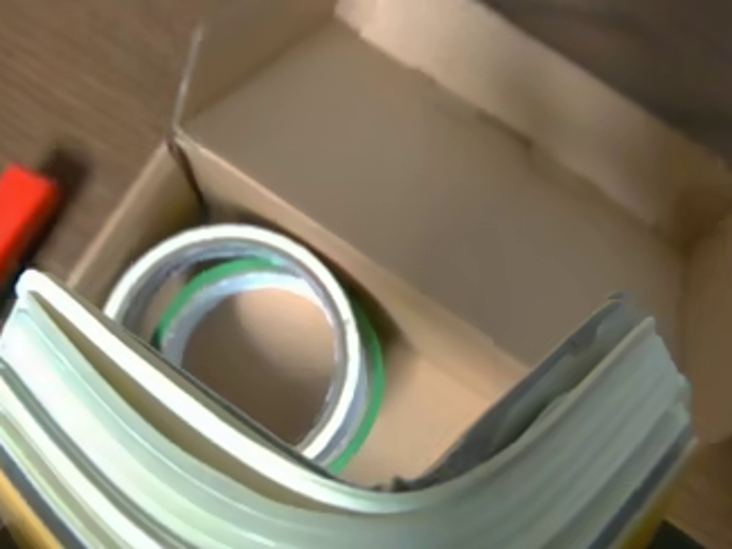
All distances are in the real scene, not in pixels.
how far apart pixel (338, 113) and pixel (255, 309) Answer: 10 cm
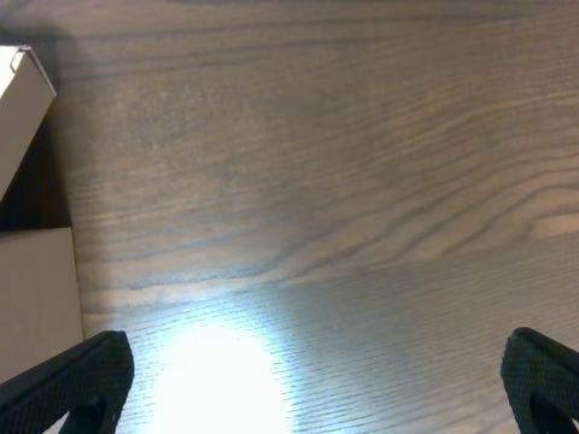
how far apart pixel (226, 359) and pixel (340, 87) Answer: 25 cm
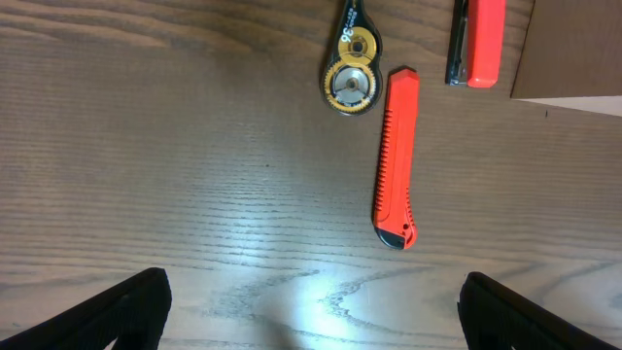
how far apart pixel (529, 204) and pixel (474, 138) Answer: 9 cm
